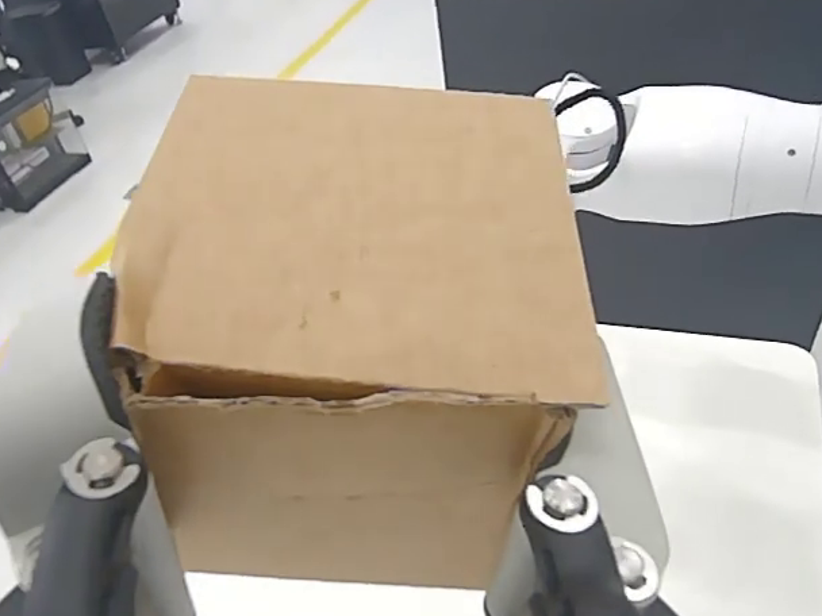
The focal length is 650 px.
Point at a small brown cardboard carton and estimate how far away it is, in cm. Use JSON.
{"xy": [352, 343], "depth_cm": 10.0}
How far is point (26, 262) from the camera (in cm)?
262.9
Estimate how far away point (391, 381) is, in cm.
9.6
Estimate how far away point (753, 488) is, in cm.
59.4
